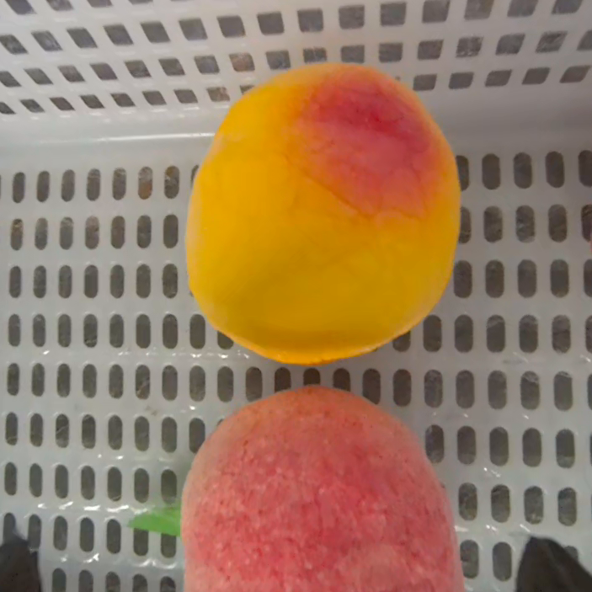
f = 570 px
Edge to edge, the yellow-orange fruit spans 2.4 inches.
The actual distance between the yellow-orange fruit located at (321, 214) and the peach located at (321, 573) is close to 2.7 inches.
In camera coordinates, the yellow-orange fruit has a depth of 4.5 inches.
